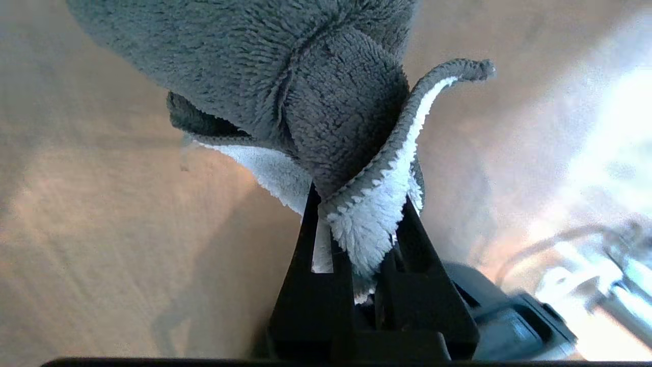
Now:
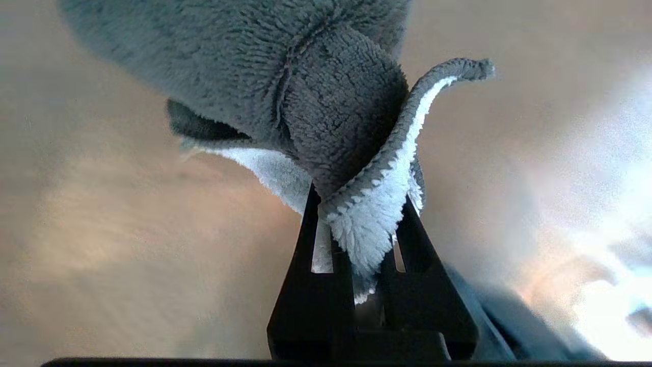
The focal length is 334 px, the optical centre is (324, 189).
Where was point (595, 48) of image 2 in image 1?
[539, 39]
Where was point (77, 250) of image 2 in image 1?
[55, 212]
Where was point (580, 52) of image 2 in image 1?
[526, 42]
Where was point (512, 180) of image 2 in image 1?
[472, 162]
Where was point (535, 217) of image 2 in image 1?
[494, 201]
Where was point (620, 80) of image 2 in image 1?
[562, 71]
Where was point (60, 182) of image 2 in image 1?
[41, 139]
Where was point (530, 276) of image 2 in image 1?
[492, 261]
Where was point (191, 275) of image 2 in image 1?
[167, 244]
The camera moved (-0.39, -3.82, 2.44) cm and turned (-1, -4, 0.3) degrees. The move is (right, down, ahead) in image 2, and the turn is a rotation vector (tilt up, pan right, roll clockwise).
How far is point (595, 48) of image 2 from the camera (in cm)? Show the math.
In image 1: (539, 39)
Lens distortion: small
Corrected for the turn = (539, 39) rotated by (1, 4, -0.3) degrees = (575, 23)
Shift in y = 23 - 48 = -25 px
Pixels from centre = 23 - 189 = -166 px
Depth = (focal length * move down - pixels from centre * move ahead) / shift = (334 * (-3.82) - (-166) * 2.44) / (-25) = (-1275.88 - (-405.04)) / (-25) = -870.84 / (-25) = 34.8 cm
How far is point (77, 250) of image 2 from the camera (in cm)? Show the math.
In image 1: (55, 212)
Lens distortion: small
Corrected for the turn = (55, 212) rotated by (1, 4, -0.3) degrees = (92, 206)
Shift in y = 206 - 250 = -44 px
Pixels from centre = 206 - 189 = 17 px
Depth = (focal length * move down - pixels from centre * move ahead) / shift = (334 * (-3.82) - 17 * 2.44) / (-44) = (-1275.88 - 41.48) / (-44) = -1317.36 / (-44) = 29.9 cm
